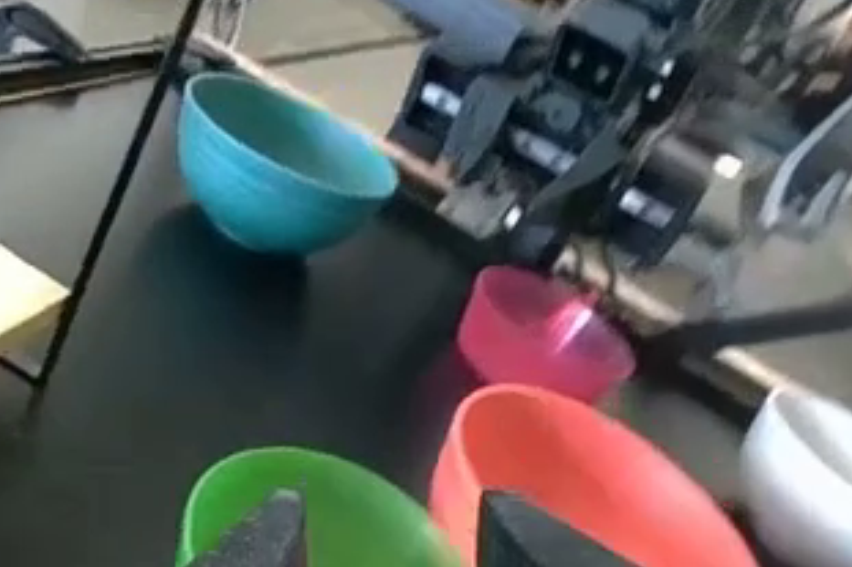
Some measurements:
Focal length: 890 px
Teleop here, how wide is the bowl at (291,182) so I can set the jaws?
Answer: 0.128 meters
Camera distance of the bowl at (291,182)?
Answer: 0.521 meters
